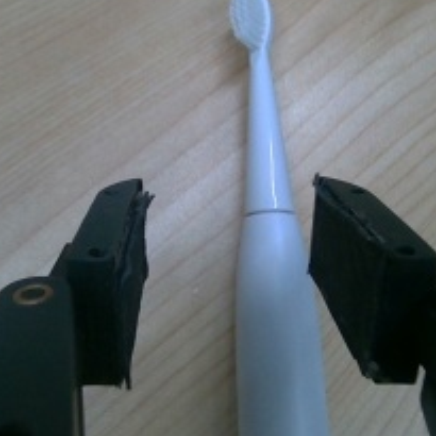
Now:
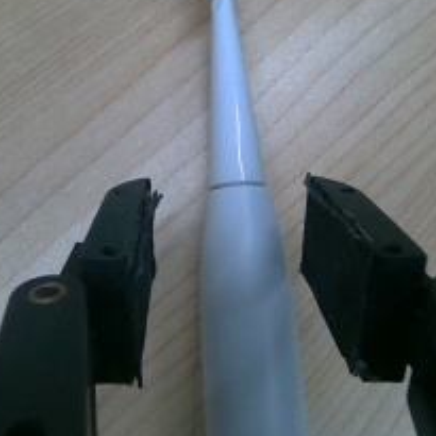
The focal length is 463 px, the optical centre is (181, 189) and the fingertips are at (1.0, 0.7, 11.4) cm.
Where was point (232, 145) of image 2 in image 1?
[266, 177]
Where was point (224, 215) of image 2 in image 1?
[258, 239]
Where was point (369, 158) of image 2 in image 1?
[383, 194]
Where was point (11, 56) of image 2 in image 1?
[73, 93]
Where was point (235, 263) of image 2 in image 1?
[267, 280]
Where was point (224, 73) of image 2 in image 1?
[260, 113]
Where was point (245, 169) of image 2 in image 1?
[278, 198]
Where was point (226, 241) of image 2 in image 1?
[260, 261]
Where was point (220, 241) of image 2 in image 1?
[254, 261]
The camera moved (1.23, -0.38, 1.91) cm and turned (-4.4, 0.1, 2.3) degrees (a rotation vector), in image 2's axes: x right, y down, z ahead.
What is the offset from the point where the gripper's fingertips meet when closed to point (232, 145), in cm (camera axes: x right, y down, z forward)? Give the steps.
Same point in image 1: (266, 177)
Lens distortion: small
Without the rotation = (266, 177) rotated by (4.4, -0.1, -2.3) degrees = (264, 138)
Parallax in x = 264 - 232 = 32 px
Pixels from centre = 264 - 181 = 83 px
Depth = (focal length * move right - pixels from centre * move ahead) / parallax = (463 * 1.23 - 83 * 1.91) / 32 = (569.49 - 158.53) / 32 = 410.96 / 32 = 12.8 cm
Right of the camera = (x - centre x) * depth / focal length = (232 - 181) * 12.8 / 463 = 1.4 cm
Down from the camera = (y - centre y) * depth / focal length = (145 - 189) * 12.8 / 463 = -1.2 cm
Offset = (right, down, depth) - fingertips = (1.4, -1.2, 12.8) - (1.0, 0.7, 11.4) = (0.4, -1.9, 1.4) cm
Between the fingers? no
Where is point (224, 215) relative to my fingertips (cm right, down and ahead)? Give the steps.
Same point in image 1: (258, 239)
Lens distortion: small
Without the rotation = (258, 239) rotated by (4.4, -0.1, -2.3) degrees = (258, 200)
Parallax in x = 258 - 224 = 34 px
Pixels from centre = 258 - 181 = 77 px
Depth = (focal length * move right - pixels from centre * move ahead) / parallax = (463 * 1.23 - 77 * 1.91) / 34 = (569.49 - 147.07) / 34 = 422.42 / 34 = 12.4 cm
Right of the camera = (x - centre x) * depth / focal length = (224 - 181) * 12.4 / 463 = 1.2 cm
Down from the camera = (y - centre y) * depth / focal length = (215 - 189) * 12.4 / 463 = 0.7 cm
Offset = (right, down, depth) - fingertips = (1.2, 0.7, 12.4) - (1.0, 0.7, 11.4) = (0.2, 0.0, 1.0) cm
Between the fingers? maybe
